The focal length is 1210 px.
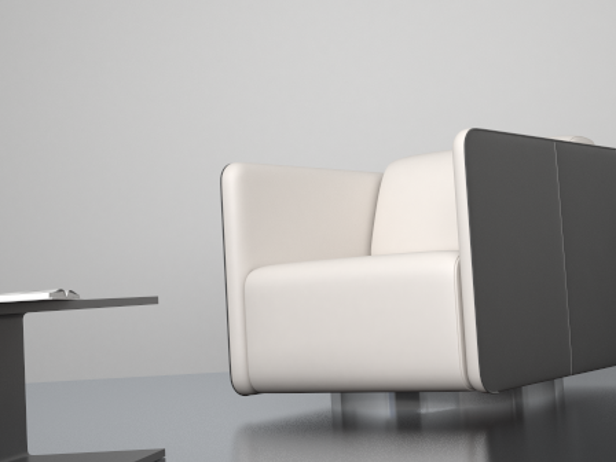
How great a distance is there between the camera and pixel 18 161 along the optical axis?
17.7 ft

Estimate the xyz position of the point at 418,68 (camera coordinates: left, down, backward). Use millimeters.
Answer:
(-458, -676, -4976)

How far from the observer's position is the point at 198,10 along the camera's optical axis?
5.22m

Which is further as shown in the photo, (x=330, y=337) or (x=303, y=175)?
(x=303, y=175)

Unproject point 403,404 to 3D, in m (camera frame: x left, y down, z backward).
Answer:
(-0.24, 0.43, -3.01)

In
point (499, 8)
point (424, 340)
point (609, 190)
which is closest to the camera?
point (424, 340)

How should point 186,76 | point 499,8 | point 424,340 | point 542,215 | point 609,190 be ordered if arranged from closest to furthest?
point 424,340 → point 542,215 → point 609,190 → point 499,8 → point 186,76

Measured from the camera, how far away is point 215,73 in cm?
519

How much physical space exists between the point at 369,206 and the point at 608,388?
910mm

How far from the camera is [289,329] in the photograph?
305 centimetres

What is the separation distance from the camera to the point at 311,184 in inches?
135

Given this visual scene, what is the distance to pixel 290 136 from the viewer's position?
16.7 feet

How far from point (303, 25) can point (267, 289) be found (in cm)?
225

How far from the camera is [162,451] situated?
2423mm

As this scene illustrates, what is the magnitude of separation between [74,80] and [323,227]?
226 cm

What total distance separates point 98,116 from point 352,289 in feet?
8.73

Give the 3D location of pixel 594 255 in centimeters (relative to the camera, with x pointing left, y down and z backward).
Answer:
(-77, 7, -322)

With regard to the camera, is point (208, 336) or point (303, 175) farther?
point (208, 336)

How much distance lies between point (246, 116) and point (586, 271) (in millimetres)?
2295

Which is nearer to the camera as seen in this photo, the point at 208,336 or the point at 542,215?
the point at 542,215

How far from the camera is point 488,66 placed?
16.1ft

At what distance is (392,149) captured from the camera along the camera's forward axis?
16.4 ft

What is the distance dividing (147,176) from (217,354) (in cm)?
81
